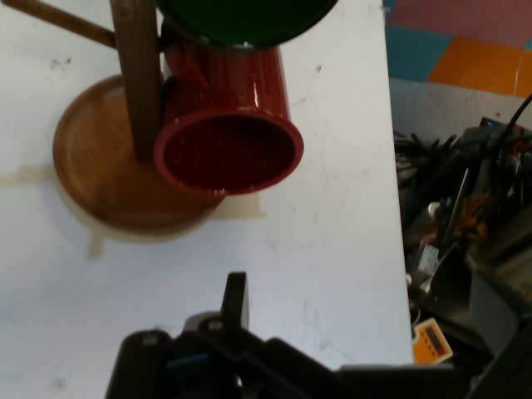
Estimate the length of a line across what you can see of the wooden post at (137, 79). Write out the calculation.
Actual span ~ 2.3 cm
Edge pixels: (123, 81), (161, 76)
Span in the image = sqrt((161 - 123)**2 + (81 - 76)**2) = 38 px
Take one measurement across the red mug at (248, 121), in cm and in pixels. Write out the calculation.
Actual span ~ 8.4 cm
Edge pixels: (164, 114), (295, 126)
Span in the image = sqrt((295 - 164)**2 + (126 - 114)**2) = 132 px
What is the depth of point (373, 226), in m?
0.424
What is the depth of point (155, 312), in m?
0.372
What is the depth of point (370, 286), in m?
0.401
